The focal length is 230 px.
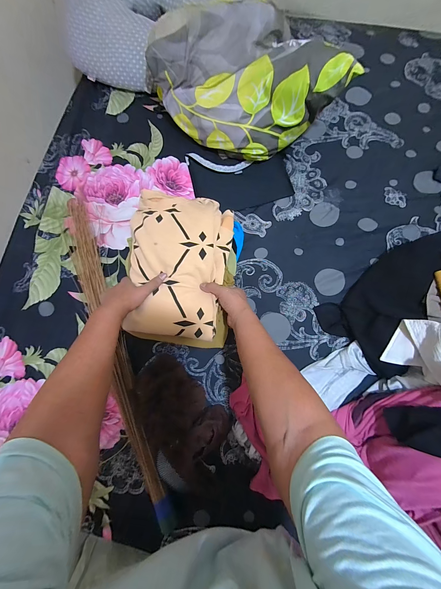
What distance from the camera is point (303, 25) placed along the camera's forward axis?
0.77 m

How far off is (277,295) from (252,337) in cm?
21.9

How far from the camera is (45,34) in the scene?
0.81 metres

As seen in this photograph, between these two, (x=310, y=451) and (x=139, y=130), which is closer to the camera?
(x=310, y=451)

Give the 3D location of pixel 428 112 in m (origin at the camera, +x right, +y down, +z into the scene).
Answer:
(0.615, -0.538, 0.674)

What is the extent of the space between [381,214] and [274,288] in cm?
35.3

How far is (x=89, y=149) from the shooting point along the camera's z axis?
668mm

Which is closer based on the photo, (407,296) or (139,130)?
(407,296)

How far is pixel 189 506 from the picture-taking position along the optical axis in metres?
0.45

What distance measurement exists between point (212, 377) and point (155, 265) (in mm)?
283

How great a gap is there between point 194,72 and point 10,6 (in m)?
0.68

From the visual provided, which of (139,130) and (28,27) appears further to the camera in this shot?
(28,27)

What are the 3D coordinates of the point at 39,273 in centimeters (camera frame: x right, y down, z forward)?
(-46.7, -5.3, 58.9)

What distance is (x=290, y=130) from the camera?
1.853 ft

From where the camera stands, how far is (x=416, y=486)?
37.1 cm

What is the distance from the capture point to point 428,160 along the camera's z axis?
63.5cm

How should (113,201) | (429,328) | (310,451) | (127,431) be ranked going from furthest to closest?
(113,201), (127,431), (429,328), (310,451)

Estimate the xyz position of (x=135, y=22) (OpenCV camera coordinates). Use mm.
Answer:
(-236, -750, 630)

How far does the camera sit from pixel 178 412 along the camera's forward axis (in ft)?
1.50

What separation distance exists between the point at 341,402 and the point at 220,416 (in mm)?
267

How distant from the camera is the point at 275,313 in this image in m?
0.55

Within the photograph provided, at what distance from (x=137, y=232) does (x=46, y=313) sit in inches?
12.51

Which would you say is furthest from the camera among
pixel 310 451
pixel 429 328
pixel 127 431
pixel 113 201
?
pixel 113 201
